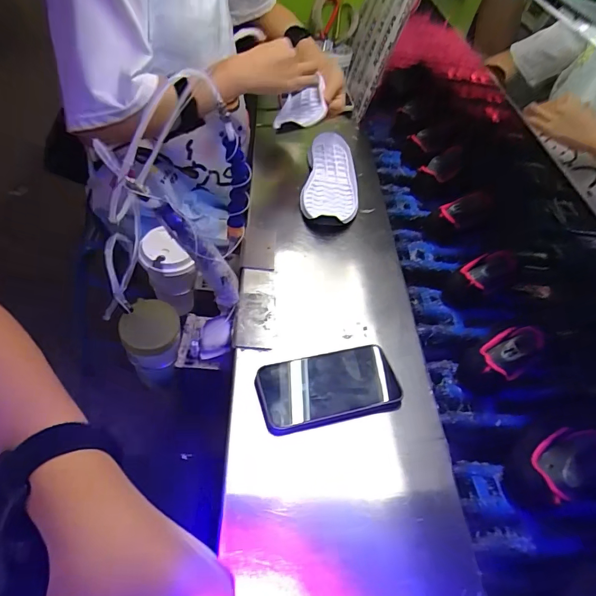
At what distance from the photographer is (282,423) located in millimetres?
443

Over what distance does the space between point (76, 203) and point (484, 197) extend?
124.3 centimetres

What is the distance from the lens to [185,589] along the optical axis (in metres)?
0.211

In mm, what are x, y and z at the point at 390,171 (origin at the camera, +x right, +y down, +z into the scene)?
(206, -281, 923)

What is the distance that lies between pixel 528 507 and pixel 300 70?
0.657 m

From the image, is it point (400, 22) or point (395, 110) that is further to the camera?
point (395, 110)

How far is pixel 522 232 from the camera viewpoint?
2.957 ft

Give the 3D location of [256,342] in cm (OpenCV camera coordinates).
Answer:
(-5.1, 5.5, 51.4)

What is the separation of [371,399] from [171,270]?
0.330 m

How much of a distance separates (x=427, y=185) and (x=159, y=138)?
20.66 inches

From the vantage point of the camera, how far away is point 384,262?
26.03 inches

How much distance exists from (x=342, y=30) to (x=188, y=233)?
0.899 m

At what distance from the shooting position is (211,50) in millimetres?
636

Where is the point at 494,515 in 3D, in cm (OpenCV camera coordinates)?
(21.9, 24.2, 46.3)

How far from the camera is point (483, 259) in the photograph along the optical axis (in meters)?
0.644

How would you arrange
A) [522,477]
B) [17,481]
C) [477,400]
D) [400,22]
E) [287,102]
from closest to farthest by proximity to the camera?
[17,481] < [522,477] < [477,400] < [287,102] < [400,22]

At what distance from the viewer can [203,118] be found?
2.028ft

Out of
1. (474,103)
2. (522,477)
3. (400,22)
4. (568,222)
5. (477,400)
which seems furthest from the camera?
(474,103)

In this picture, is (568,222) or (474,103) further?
(474,103)

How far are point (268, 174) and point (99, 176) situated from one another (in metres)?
0.420

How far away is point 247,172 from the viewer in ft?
1.869

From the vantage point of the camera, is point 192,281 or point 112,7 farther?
point 192,281

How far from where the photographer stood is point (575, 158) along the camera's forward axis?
0.825 metres
